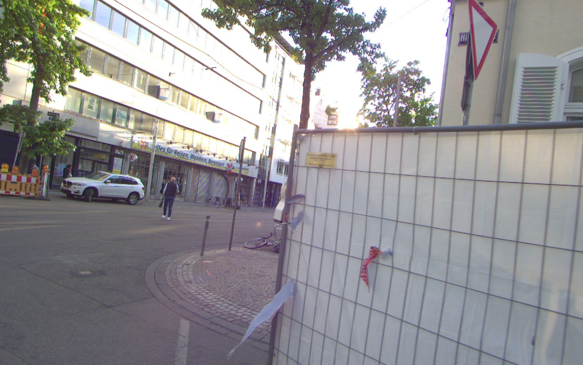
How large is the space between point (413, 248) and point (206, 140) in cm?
3930

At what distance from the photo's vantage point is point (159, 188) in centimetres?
3100

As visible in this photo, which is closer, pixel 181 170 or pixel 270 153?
pixel 181 170

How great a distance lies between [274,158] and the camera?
160 feet

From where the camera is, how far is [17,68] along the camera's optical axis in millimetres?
20123

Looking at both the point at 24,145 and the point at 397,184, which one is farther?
the point at 24,145

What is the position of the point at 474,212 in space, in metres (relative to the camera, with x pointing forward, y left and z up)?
(1.83, -0.92, -0.15)

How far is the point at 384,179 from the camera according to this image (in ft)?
7.16

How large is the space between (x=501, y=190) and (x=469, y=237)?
0.91 feet

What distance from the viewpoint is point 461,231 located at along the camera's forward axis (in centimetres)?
187

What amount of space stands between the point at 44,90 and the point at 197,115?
16535 millimetres

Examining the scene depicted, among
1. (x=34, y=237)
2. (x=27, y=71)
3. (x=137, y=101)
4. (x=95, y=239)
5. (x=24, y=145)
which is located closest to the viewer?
(x=34, y=237)

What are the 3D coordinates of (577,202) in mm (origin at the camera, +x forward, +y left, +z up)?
(1564, -1220, -83)

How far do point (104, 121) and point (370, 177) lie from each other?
27452 millimetres

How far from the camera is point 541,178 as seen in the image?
1.66 metres

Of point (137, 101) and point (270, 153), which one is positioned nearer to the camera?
point (137, 101)

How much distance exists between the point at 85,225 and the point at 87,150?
16.0 m

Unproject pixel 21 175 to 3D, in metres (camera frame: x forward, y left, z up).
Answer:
(17.37, 13.50, 0.35)

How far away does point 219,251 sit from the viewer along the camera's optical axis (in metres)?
9.00

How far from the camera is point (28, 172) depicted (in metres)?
17.6

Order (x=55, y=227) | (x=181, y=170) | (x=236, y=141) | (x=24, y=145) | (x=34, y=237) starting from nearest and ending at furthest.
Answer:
1. (x=34, y=237)
2. (x=55, y=227)
3. (x=24, y=145)
4. (x=181, y=170)
5. (x=236, y=141)

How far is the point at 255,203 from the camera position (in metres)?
48.3

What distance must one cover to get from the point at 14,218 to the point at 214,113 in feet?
91.2
